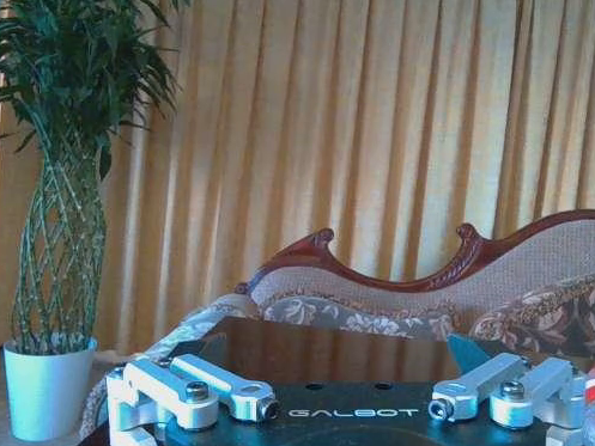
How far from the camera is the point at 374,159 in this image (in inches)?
94.40

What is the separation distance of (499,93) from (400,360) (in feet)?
6.770

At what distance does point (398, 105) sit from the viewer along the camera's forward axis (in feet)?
7.796

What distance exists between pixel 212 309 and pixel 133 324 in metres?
1.121

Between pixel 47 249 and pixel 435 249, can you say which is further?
pixel 435 249

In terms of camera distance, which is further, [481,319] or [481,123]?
[481,123]

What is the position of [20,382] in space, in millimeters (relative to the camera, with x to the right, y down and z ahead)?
(-1033, 596, 1774)

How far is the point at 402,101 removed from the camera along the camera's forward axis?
2.373 meters

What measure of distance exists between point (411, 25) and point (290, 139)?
2.721 ft

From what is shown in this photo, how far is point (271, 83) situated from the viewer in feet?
8.004

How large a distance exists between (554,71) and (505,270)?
1.177m

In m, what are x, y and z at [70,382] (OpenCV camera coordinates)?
(-0.882, 0.619, 1.838)

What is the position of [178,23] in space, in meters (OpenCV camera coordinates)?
(-0.608, -1.028, 2.460)

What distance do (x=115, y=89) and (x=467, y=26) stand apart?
1.688 metres

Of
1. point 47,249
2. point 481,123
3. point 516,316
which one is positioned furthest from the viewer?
point 481,123

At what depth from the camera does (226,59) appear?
2.455 meters

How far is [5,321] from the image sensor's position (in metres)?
2.561

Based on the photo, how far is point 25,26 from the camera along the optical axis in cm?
168.6

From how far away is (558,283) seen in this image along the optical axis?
1.639 metres

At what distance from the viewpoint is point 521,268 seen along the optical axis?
5.868 feet

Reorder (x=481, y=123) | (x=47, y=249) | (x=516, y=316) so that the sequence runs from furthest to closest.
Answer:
(x=481, y=123) > (x=47, y=249) > (x=516, y=316)

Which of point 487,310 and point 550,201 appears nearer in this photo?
point 487,310

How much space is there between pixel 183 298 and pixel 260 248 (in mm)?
495
